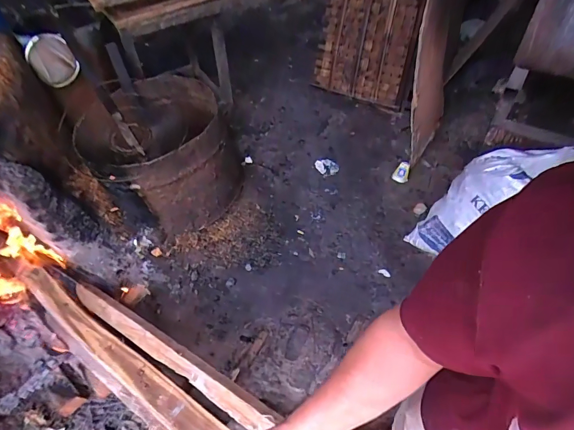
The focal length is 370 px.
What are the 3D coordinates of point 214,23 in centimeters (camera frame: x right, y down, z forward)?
(-32.4, -85.8, 165.1)

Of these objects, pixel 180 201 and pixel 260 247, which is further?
pixel 260 247

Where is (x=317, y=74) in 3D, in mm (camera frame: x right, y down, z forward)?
(165, -770, 2018)

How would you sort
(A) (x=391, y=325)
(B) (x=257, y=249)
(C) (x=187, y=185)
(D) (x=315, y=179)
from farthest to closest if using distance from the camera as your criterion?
(D) (x=315, y=179) > (B) (x=257, y=249) > (C) (x=187, y=185) > (A) (x=391, y=325)

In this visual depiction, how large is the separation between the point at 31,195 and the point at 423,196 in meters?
1.518

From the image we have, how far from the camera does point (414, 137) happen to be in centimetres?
166.2

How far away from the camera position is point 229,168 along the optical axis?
1.492 metres

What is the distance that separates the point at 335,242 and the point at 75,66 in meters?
1.229

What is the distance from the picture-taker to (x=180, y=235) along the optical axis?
148.1 centimetres

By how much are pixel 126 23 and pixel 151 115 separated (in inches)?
17.18

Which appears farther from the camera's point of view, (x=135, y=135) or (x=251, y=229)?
(x=251, y=229)

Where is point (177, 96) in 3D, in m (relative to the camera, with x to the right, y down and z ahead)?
(-0.459, -0.499, 1.554)

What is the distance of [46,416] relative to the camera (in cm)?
105.4

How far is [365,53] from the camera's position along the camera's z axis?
6.249 feet

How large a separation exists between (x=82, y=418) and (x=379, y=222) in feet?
4.109

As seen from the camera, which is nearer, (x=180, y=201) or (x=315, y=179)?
(x=180, y=201)

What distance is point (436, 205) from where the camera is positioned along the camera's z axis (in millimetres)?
1438

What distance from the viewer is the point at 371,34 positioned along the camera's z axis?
1872 millimetres

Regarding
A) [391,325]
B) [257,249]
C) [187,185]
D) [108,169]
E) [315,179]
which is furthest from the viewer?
[315,179]

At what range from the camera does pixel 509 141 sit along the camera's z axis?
138.4cm

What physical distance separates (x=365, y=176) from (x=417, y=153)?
0.263 m

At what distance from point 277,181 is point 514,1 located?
5.718 ft

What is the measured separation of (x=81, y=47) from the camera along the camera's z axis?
1.442 meters
